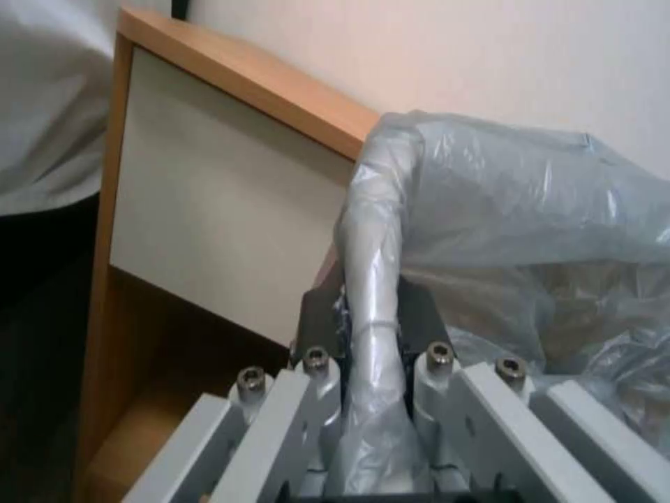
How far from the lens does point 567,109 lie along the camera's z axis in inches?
22.39

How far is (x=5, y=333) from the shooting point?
1.249 feet

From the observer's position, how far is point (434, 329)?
11.1 centimetres

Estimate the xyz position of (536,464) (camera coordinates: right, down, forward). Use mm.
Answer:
(38, 30, 64)

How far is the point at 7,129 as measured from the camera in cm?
25.5

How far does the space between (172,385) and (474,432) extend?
52.1 centimetres

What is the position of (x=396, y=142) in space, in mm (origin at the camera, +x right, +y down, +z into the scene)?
(27, -37, 148)

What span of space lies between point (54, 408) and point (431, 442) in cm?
56.1

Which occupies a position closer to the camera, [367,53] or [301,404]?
[301,404]

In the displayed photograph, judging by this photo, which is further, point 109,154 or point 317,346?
point 109,154

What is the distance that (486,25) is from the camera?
53.5 cm

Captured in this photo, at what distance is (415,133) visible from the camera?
0.503 feet

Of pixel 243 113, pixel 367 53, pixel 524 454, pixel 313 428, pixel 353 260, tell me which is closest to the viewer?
pixel 524 454

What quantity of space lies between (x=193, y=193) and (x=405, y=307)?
0.234 m

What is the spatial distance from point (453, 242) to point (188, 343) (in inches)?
20.48

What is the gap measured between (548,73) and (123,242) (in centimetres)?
63.6

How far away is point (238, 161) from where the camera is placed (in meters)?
0.283

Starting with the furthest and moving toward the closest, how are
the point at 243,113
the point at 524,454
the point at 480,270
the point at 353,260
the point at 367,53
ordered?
the point at 367,53 → the point at 243,113 → the point at 480,270 → the point at 353,260 → the point at 524,454

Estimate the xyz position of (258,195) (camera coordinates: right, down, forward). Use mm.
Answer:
(-66, -38, 292)

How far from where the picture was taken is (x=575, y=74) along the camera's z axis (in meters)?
0.552

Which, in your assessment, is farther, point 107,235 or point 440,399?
point 107,235

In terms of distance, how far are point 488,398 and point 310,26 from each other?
1.836 ft

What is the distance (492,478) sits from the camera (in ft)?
0.253
